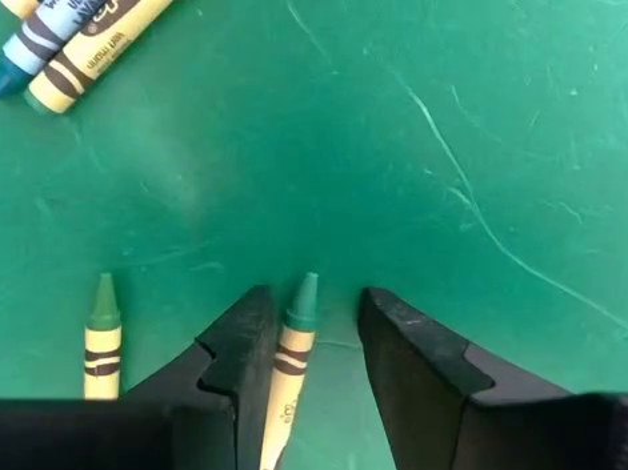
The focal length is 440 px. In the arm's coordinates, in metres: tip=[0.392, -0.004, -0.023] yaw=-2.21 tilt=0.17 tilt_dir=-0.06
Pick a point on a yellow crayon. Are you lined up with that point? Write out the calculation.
Yellow crayon: pixel (82, 61)
Spot straight below the gripper: (325, 310)
Offset right in the picture: about -0.048 m
Offset up in the picture: about 0.056 m
Picture right, in the arm's axes = (cos(yaw), sin(yaw)) = (cos(-2.21), sin(-2.21)) = (-0.597, -0.803)
Picture up, in the arm's axes = (-sin(yaw), cos(yaw)) = (0.803, -0.597)
Move = offset right * picture right + offset up * picture up = -0.048 * (-0.597, -0.803) + 0.056 * (0.803, -0.597) = (0.074, 0.005) m
Goal = tip + move = (0.392, -0.004) + (0.074, 0.005) = (0.466, 0.001) m
Distance to move = sqrt(0.074^2 + 0.005^2) = 0.074 m
Lined up (within 0.02 m)? 0.074 >= 0.02, so no
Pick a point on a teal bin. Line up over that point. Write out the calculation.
Teal bin: pixel (443, 151)
Spot straight below the gripper: (325, 310)
Offset right in the picture: about 0.024 m
Offset up in the picture: about 0.040 m
Picture right, in the arm's axes = (cos(yaw), sin(yaw)) = (cos(-2.21), sin(-2.21)) = (-0.597, -0.803)
Picture up, in the arm's axes = (-sin(yaw), cos(yaw)) = (0.803, -0.597)
Move = offset right * picture right + offset up * picture up = 0.024 * (-0.597, -0.803) + 0.040 * (0.803, -0.597) = (0.018, -0.043) m
Goal = tip + move = (0.392, -0.004) + (0.018, -0.043) = (0.410, -0.047) m
Distance to move = sqrt(0.018^2 + (-0.043)^2) = 0.047 m
Lined up before the move (within 0.02 m)? 0.047 >= 0.02, so no
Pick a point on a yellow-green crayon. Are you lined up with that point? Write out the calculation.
Yellow-green crayon: pixel (103, 361)
Spot straight below the gripper: (325, 310)
Offset right in the picture: about -0.048 m
Offset up in the picture: about -0.006 m
Picture right, in the arm's axes = (cos(yaw), sin(yaw)) = (cos(-2.21), sin(-2.21)) = (-0.597, -0.803)
Picture up, in the arm's axes = (-sin(yaw), cos(yaw)) = (0.803, -0.597)
Move = offset right * picture right + offset up * picture up = -0.048 * (-0.597, -0.803) + (-0.006) * (0.803, -0.597) = (0.024, 0.042) m
Goal = tip + move = (0.392, -0.004) + (0.024, 0.042) = (0.416, 0.038) m
Distance to move = sqrt(0.024^2 + 0.042^2) = 0.048 m
Lined up (within 0.02 m)? 0.048 >= 0.02, so no
